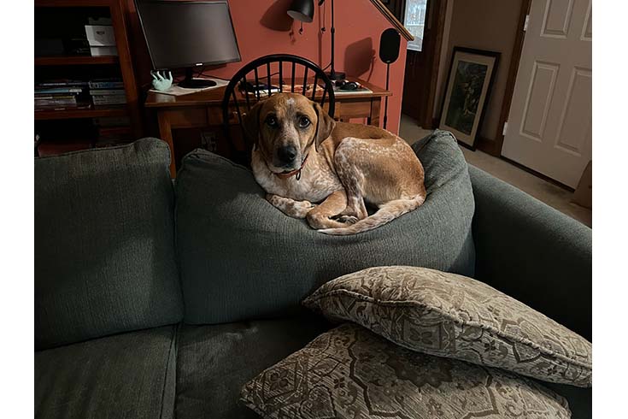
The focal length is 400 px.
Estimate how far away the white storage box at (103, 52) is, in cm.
258.8
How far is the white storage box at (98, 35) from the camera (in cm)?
254.1
